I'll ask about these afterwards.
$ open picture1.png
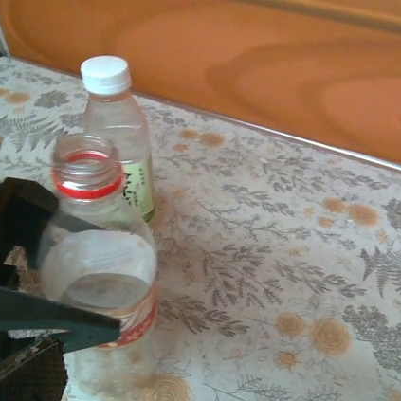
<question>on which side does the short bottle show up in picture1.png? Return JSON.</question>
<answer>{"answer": "left"}</answer>
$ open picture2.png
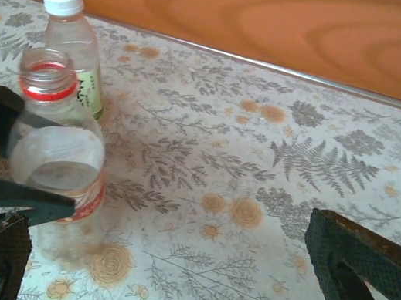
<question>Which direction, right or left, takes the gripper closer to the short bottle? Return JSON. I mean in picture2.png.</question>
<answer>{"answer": "left"}</answer>
